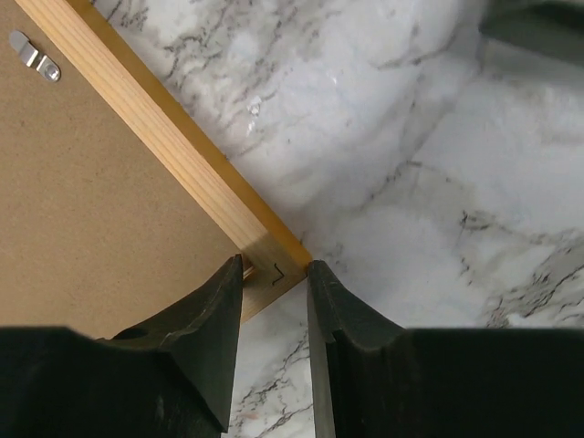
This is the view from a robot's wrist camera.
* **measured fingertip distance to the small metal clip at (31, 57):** 0.134 m
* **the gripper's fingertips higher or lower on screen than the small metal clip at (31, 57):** lower
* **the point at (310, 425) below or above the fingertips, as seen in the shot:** below
